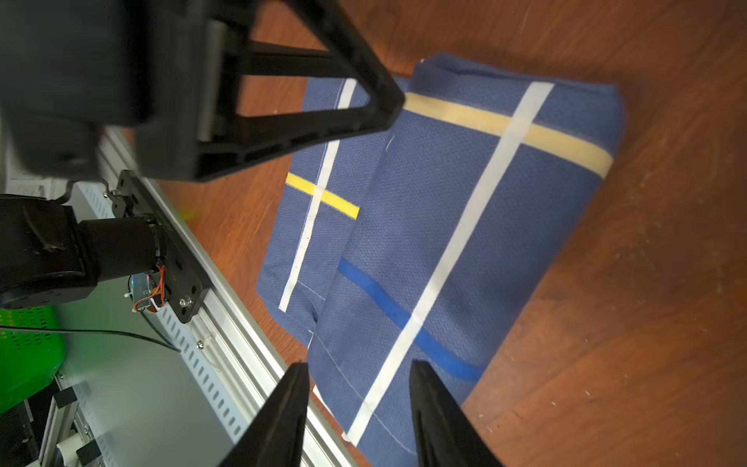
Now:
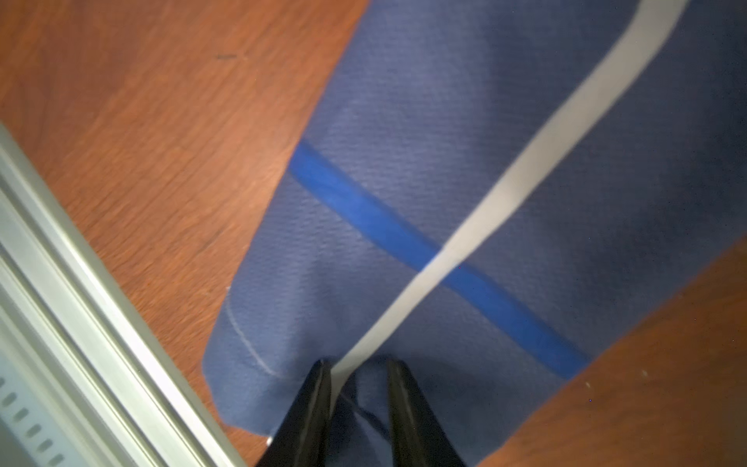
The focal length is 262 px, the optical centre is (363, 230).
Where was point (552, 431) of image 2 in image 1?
[543, 437]
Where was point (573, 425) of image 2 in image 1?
[555, 432]
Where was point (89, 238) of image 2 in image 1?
[274, 337]
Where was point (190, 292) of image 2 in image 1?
hidden
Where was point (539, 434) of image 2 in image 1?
[535, 440]
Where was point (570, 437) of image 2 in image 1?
[557, 441]
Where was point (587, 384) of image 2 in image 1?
[553, 402]
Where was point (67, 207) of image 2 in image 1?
[264, 322]
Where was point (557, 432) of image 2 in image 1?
[546, 437]
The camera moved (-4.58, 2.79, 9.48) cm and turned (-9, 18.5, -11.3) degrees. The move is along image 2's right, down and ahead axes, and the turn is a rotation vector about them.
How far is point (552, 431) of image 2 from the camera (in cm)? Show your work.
In image 1: (543, 437)
Lens distortion: small, but non-square pixels can throw off triangulation
Depth by eye ≈ 10.3 cm
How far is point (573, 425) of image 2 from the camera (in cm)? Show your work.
In image 1: (555, 432)
Lens distortion: small, but non-square pixels can throw off triangulation
Depth by eye ≈ 10.1 cm
